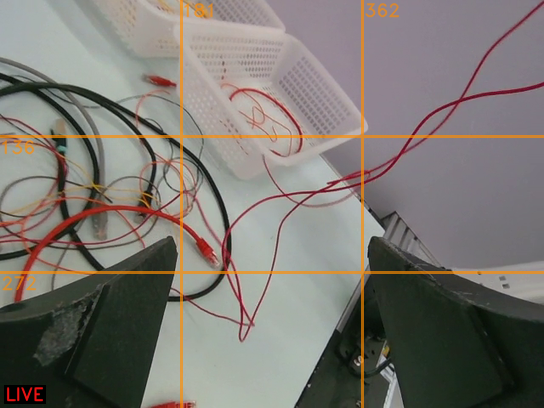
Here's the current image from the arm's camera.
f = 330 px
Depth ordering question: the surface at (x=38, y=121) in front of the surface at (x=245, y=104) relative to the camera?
yep
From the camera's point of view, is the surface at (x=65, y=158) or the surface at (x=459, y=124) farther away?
the surface at (x=459, y=124)
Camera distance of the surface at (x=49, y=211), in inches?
13.6 inches
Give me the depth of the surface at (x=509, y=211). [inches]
25.5 inches
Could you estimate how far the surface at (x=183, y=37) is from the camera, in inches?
18.1 inches
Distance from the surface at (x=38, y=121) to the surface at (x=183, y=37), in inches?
8.4 inches
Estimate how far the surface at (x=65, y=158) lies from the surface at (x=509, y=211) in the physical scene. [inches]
29.7 inches
